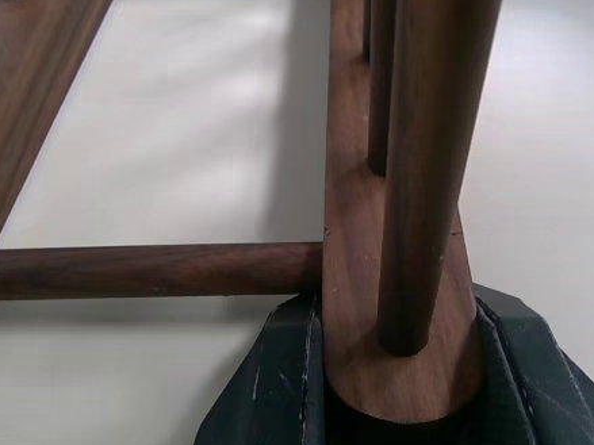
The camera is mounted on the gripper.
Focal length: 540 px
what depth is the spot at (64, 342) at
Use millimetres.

about 111 millimetres

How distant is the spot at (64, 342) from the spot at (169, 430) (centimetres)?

about 3.2 centimetres

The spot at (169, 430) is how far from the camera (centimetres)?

about 9.4 centimetres

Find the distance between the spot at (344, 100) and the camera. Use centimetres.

about 12.0 centimetres

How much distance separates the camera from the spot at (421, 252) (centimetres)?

about 6.4 centimetres

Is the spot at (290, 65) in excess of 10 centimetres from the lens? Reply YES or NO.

YES

